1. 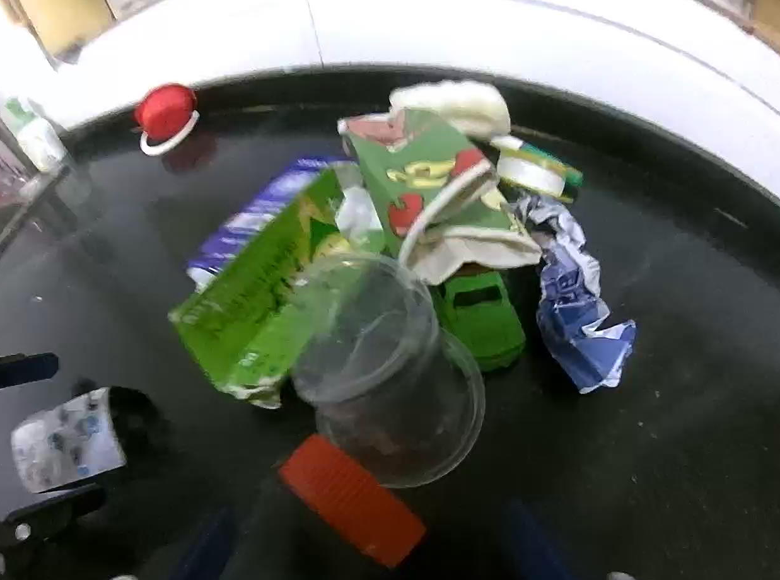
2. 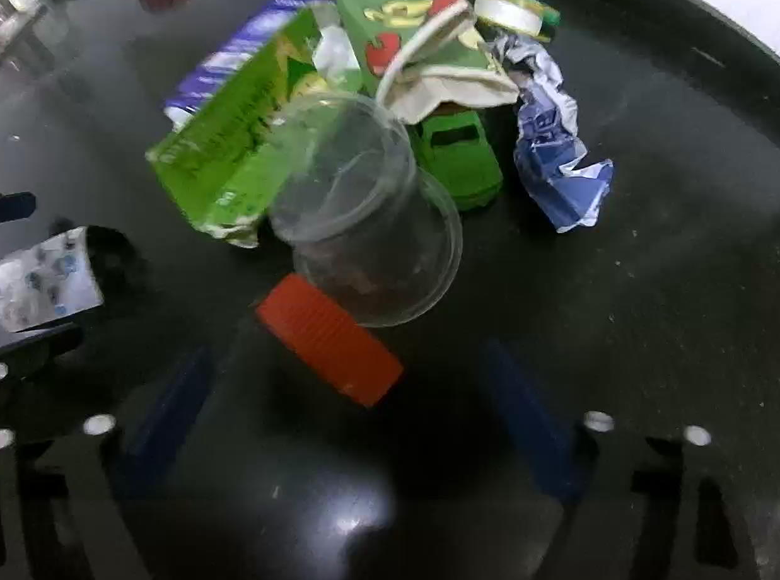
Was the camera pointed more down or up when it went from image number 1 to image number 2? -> down
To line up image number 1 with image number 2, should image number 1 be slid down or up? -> up
